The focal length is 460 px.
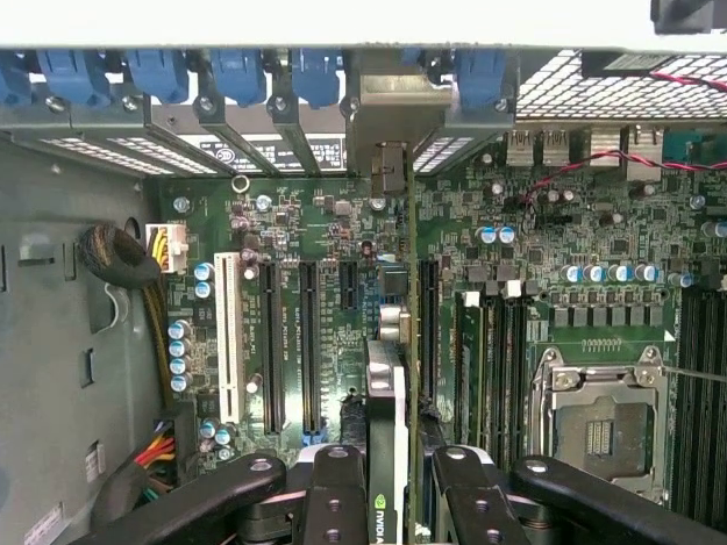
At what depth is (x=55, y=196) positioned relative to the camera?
16.1 cm

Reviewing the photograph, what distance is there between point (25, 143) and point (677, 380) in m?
0.314

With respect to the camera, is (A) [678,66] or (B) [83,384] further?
(B) [83,384]

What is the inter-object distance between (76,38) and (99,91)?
35 mm

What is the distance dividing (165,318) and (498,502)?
199 millimetres

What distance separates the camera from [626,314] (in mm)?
241

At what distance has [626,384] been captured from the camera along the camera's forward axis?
24.6cm

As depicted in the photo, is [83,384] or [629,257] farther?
[629,257]

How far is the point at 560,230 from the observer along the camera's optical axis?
241mm

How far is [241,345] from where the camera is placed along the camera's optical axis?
23.6 cm

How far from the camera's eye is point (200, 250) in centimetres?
23.6

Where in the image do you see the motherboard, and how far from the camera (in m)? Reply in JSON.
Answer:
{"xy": [332, 236], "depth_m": 0.237}

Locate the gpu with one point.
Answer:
[396,375]

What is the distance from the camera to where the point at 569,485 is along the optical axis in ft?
0.294

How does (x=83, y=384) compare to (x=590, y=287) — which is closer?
(x=83, y=384)

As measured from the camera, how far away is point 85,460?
177mm

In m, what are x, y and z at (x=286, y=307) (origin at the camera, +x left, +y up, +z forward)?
(0.040, -0.018, 0.239)

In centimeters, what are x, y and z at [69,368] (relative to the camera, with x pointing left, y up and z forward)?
(10.9, -3.6, 16.8)

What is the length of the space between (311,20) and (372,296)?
0.167 metres
